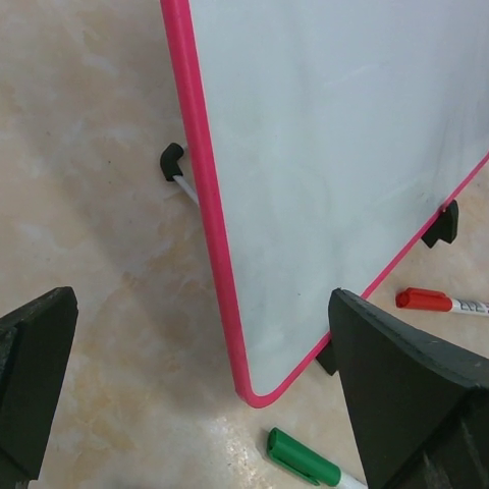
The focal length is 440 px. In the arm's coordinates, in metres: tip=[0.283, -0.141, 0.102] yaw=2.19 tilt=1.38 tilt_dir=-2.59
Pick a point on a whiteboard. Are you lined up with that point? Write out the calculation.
Whiteboard: at (342, 92)
Going straight down, the gripper lands at: (140, 362)
Error right in the image ≈ 0.054 m
Error up in the image ≈ 0.089 m
Image right, in the arm's axes = (cos(yaw), sin(yaw)) = (cos(2.19), sin(2.19)) = (-0.580, 0.814)
Image up, in the arm's axes = (-sin(yaw), cos(yaw)) = (-0.814, -0.580)
Move = error right · image right + error up · image up = 0.054 · (-0.580, 0.814) + 0.089 · (-0.814, -0.580) = (-0.104, -0.008) m
New position = tip + move = (0.283, -0.141) + (-0.104, -0.008) = (0.179, -0.149) m
Length of the move = √((-0.104)² + (-0.008)²) = 0.104 m
Lined up (within 0.02 m)? 0.104 ≥ 0.02, so no
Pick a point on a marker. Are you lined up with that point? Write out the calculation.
Marker: at (421, 300)
Going straight down, the gripper lands at: (140, 362)
Error right in the image ≈ 0.190 m
Error up in the image ≈ 0.056 m
Image right, in the arm's axes = (cos(yaw), sin(yaw)) = (cos(2.19), sin(2.19)) = (-0.580, 0.814)
Image up, in the arm's axes = (-sin(yaw), cos(yaw)) = (-0.814, -0.580)
Move = error right · image right + error up · image up = 0.190 · (-0.580, 0.814) + 0.056 · (-0.814, -0.580) = (-0.156, 0.122) m
New position = tip + move = (0.283, -0.141) + (-0.156, 0.122) = (0.127, -0.019) m
Length of the move = √((-0.156)² + 0.122²) = 0.198 m
Lined up (within 0.02 m)? 0.198 ≥ 0.02, so no
